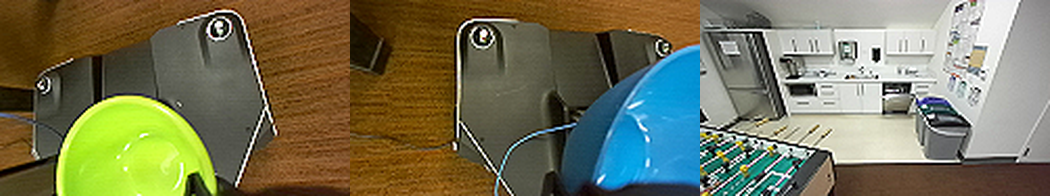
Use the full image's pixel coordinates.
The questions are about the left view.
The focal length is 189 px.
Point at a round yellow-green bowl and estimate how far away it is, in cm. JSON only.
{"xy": [136, 151], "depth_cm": 16.7}
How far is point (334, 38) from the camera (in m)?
0.545
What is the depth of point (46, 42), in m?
0.938
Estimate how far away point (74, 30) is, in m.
0.890
